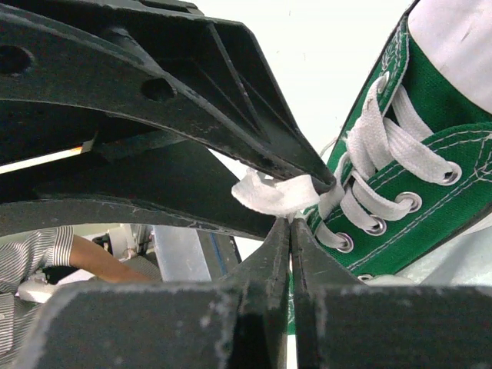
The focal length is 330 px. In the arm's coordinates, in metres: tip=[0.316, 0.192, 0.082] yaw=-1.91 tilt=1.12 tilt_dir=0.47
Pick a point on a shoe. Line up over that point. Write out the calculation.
Shoe: at (480, 123)
Going straight down, the gripper lands at: (402, 199)
Gap right in the picture ≈ 0.064 m
Gap up in the picture ≈ 0.045 m
Picture right, in the arm's axes = (cos(yaw), sin(yaw)) = (cos(-1.91), sin(-1.91)) = (-0.333, -0.943)
Picture up, in the arm's axes = (-sin(yaw), cos(yaw)) = (0.943, -0.333)
Move = gap right * picture right + gap up * picture up = 0.064 * (-0.333, -0.943) + 0.045 * (0.943, -0.333) = (0.021, -0.075) m
Target = tip + move = (0.316, 0.192) + (0.021, -0.075) = (0.337, 0.117) m
Length of the move = sqrt(0.021^2 + (-0.075)^2) = 0.078 m
Lined up to begin with (within 0.02 m)? 0.078 >= 0.02, so no
